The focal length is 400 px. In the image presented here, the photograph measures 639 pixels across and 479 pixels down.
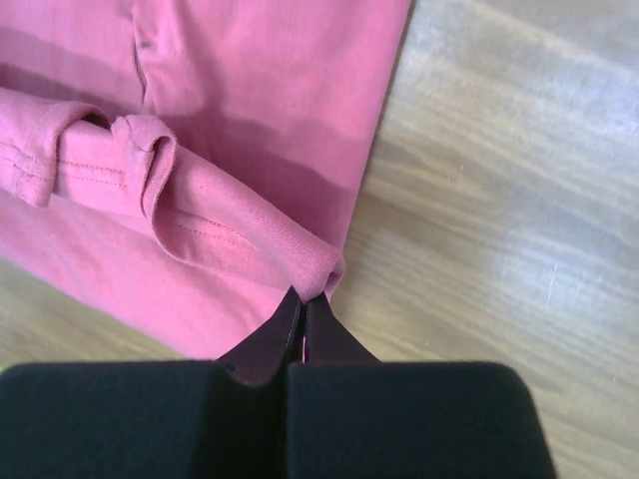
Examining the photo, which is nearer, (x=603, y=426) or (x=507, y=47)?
(x=507, y=47)

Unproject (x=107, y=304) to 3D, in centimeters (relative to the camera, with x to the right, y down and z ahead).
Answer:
(-13.1, 3.8, 24.0)

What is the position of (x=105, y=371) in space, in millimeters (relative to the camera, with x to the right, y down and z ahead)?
(-19, 11, 34)

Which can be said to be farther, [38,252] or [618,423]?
[38,252]

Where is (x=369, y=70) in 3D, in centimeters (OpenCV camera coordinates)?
(1.9, -6.8, 15.5)

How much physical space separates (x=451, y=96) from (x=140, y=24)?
0.462 ft

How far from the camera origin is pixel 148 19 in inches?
6.88

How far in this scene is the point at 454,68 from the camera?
146mm

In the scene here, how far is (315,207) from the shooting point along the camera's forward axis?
0.188 meters

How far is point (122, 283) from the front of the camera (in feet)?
0.755

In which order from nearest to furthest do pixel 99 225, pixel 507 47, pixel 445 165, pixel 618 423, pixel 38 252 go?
pixel 507 47 < pixel 445 165 < pixel 618 423 < pixel 99 225 < pixel 38 252

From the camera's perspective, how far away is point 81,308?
0.289 meters

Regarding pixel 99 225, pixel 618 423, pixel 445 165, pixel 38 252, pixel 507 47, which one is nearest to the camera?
pixel 507 47

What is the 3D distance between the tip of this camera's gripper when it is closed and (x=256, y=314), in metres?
0.074

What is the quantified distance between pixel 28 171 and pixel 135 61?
0.071 m

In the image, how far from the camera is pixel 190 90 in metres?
0.183

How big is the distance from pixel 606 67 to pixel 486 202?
0.195 ft

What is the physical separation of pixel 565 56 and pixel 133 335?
0.971 ft

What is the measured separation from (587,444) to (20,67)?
35.7 cm

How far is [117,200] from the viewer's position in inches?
6.59

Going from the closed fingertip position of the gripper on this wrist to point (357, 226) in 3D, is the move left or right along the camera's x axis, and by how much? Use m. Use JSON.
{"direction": "right", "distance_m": 0.022}

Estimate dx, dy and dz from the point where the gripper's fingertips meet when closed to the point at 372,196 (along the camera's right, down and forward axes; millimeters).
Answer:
(28, -40, 29)

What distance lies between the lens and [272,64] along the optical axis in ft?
0.550

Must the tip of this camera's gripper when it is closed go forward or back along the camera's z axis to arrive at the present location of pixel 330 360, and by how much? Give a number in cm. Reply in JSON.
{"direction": "back", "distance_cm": 6.9}

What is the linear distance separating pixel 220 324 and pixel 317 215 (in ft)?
0.281

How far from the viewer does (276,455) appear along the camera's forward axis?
64 millimetres

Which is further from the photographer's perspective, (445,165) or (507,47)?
(445,165)
